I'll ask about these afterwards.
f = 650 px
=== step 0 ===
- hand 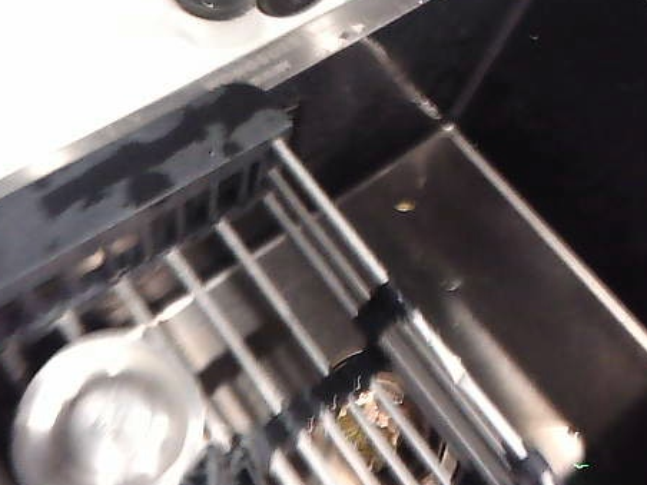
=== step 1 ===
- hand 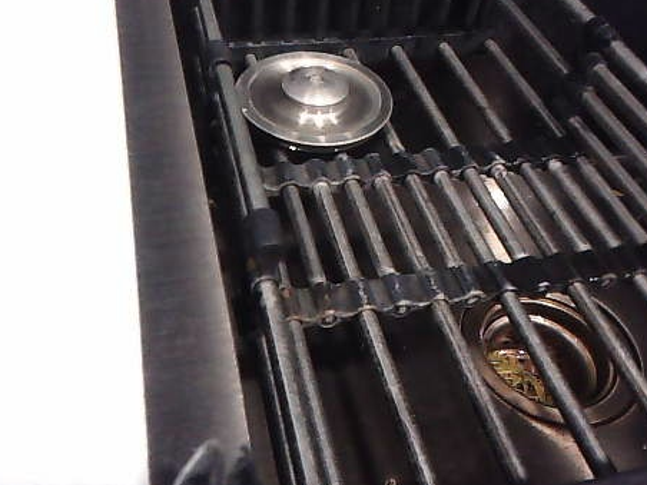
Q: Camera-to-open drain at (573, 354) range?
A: The camera is 28.6 cm from the open drain at (573, 354).
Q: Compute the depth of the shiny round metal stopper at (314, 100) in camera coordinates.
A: Depth: 34.1 cm.
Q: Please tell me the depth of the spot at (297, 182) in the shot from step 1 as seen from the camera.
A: Somewhere near 32.2 cm.
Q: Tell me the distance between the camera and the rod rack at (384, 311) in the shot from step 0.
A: Roughly 31.5 cm.
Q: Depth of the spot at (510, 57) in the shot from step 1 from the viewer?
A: Around 42.1 cm.
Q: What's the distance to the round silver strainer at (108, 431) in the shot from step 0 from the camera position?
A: The depth is 30.1 cm.
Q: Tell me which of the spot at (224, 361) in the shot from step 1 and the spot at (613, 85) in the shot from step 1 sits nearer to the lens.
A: Closer: the spot at (224, 361) in the shot from step 1
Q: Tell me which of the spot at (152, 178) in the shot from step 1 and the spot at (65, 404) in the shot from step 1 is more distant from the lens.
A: Looks like the spot at (152, 178) in the shot from step 1.
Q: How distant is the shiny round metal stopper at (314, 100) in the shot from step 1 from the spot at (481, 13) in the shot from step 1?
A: Just about 14.7 cm.
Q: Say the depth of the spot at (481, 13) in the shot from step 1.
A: Approximately 41.5 cm.
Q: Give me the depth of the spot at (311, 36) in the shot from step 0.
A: That's 33.9 cm.
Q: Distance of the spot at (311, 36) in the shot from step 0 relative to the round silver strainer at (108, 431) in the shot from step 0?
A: ~22.1 cm
